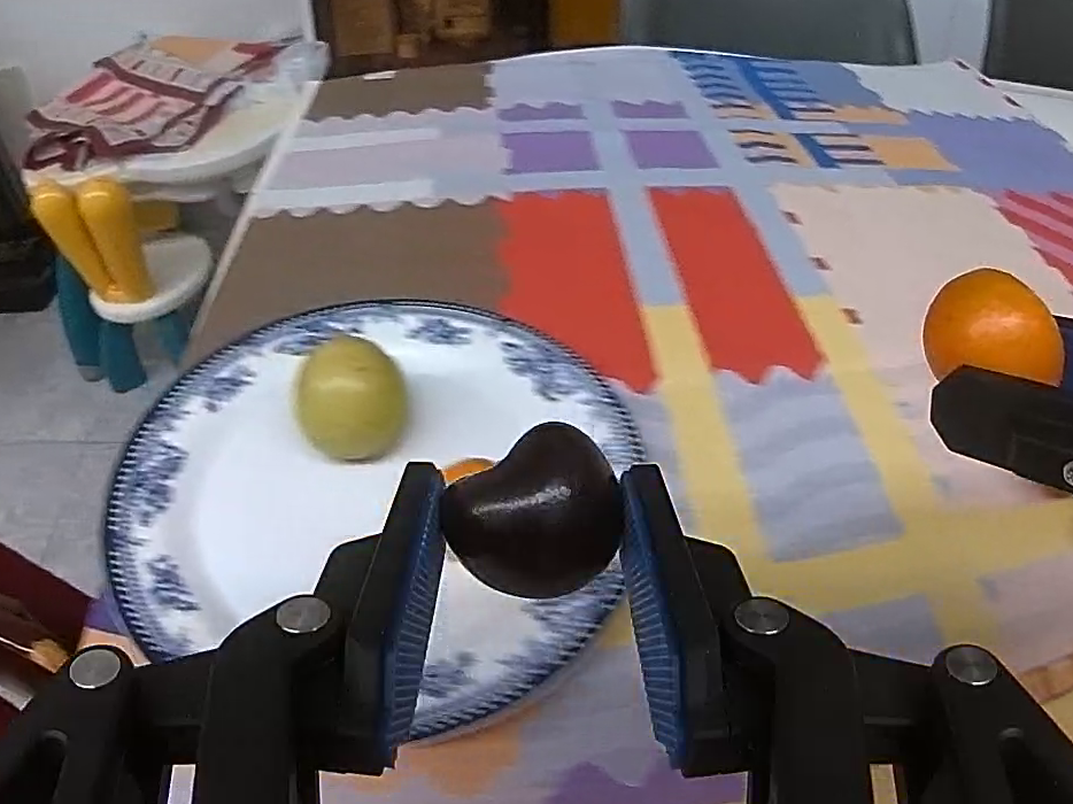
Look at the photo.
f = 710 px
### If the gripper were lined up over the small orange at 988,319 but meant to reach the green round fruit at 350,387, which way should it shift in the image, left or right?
left

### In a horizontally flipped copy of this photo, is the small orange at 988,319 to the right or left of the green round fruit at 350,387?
left

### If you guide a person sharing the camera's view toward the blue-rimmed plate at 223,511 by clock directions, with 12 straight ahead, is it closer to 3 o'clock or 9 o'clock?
9 o'clock

